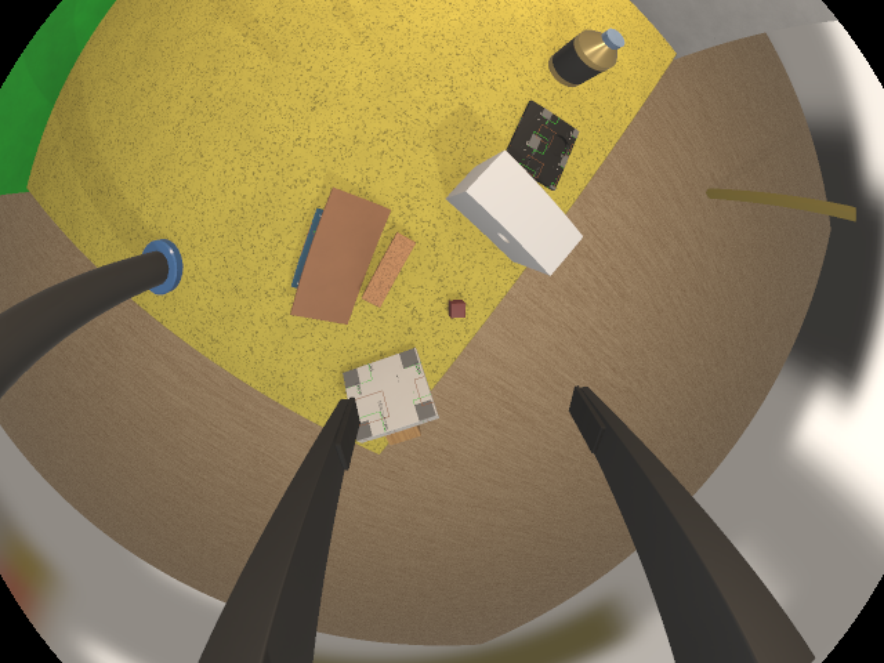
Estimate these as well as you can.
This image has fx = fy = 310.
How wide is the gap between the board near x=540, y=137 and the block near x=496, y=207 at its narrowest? ~0.03 m.
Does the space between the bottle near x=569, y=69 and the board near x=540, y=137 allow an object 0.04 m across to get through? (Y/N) Y.
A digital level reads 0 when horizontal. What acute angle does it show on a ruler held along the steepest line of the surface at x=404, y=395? ~52°.
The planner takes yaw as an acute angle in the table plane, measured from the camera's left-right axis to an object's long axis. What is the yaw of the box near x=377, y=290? ~59°.
